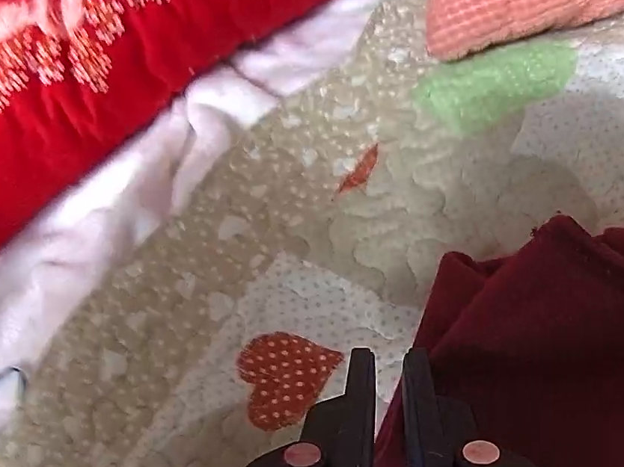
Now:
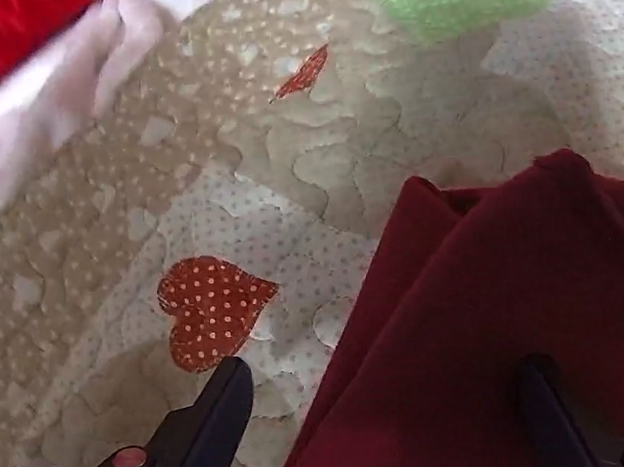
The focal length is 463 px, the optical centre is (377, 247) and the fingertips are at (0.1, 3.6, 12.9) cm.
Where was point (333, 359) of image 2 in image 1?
[387, 410]
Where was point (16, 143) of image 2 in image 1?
[101, 238]
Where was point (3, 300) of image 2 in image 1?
[91, 371]
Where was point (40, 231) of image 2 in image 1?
[128, 313]
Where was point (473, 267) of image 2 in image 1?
[497, 322]
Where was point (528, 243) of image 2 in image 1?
[544, 297]
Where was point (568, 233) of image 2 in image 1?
[580, 285]
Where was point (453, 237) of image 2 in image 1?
[480, 298]
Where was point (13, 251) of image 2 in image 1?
[102, 329]
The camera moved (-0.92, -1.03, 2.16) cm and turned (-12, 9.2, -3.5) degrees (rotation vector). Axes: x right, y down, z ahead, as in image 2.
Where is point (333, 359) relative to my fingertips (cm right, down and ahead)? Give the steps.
Same point in image 1: (387, 410)
Lens distortion: too large to triangulate
Estimated depth: about 12.2 cm
Right of the camera = (x - centre x) * depth / focal length = (333 - 377) * 12.2 / 463 = -1.2 cm
Down from the camera = (y - centre y) * depth / focal length = (359 - 247) * 12.2 / 463 = 3.0 cm
Offset = (right, down, depth) - fingertips = (-1.2, 3.0, 12.2) - (0.1, 3.6, 12.9) = (-1.3, -0.6, -0.7) cm
Between the fingers? yes
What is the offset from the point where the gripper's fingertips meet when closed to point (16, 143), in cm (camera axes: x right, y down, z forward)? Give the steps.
Same point in image 1: (101, 238)
Lens distortion: too large to triangulate
Estimated depth: about 20.1 cm
Right of the camera: about -20.7 cm
Down from the camera: about -6.0 cm
Offset = (right, down, depth) - fingertips = (-20.7, -6.0, 20.1) - (0.1, 3.6, 12.9) = (-20.8, -9.6, 7.2) cm
Between the fingers? no
